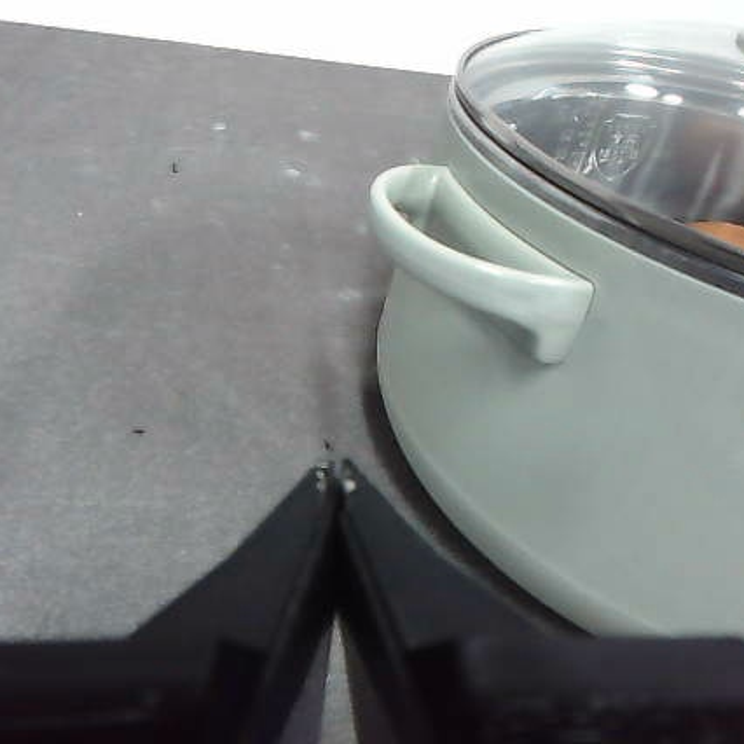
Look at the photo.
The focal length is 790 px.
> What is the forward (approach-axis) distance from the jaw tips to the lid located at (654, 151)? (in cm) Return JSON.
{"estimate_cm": 22.7}
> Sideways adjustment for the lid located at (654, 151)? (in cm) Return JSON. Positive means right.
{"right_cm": 13.5}
